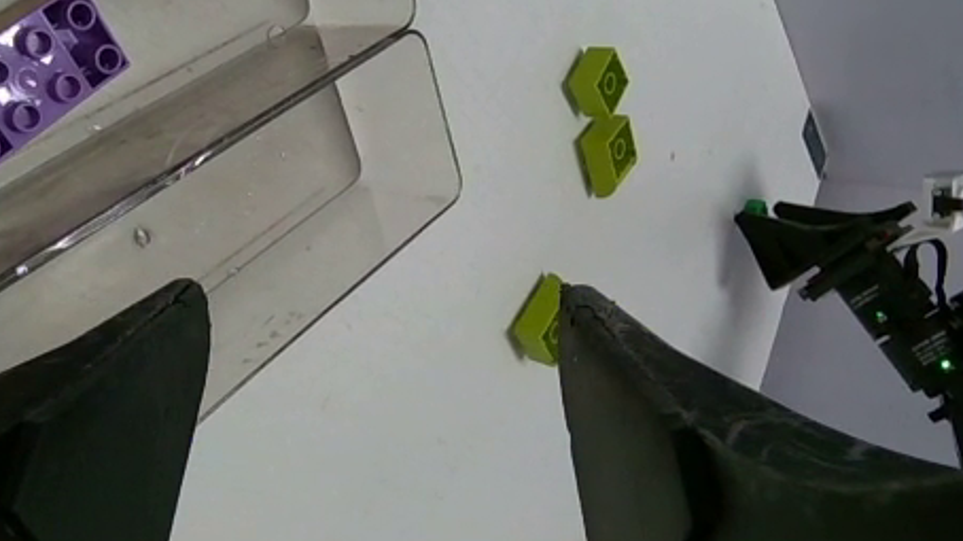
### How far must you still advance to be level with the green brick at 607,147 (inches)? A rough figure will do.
About 11in.

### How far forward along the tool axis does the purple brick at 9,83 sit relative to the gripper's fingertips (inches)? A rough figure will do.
About 4in.

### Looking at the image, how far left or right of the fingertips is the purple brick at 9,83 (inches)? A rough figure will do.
5in left.

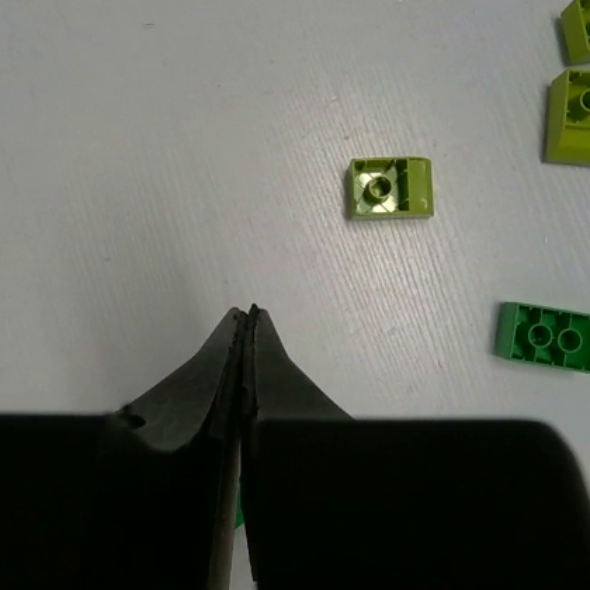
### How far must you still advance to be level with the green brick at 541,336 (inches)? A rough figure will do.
About 3in.

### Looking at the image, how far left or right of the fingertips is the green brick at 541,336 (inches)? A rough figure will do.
6in right.

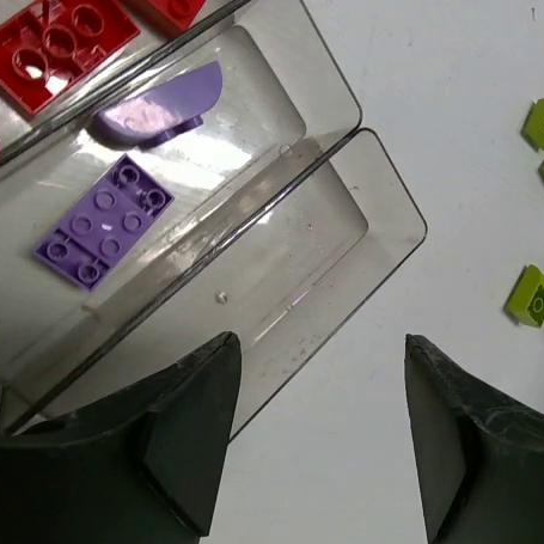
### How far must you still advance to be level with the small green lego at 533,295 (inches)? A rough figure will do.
About 7in.

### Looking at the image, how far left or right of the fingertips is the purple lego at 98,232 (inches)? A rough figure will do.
4in left.

